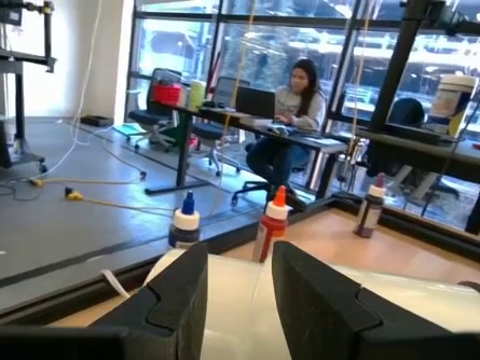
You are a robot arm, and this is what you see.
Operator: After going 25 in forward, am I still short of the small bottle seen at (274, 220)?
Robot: No.
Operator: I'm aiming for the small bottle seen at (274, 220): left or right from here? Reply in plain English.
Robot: Right, as far as I can tell.
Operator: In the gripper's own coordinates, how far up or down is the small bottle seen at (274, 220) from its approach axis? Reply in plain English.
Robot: You'd move 4.7 in down.
